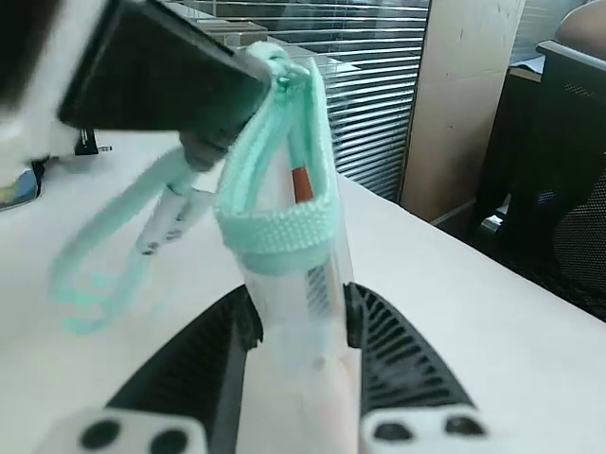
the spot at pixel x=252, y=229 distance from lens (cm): 9.6
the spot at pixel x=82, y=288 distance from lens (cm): 31.1
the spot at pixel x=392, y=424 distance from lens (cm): 7.6
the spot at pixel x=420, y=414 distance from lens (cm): 7.8
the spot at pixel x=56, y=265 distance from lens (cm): 32.5
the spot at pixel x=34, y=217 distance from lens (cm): 36.3
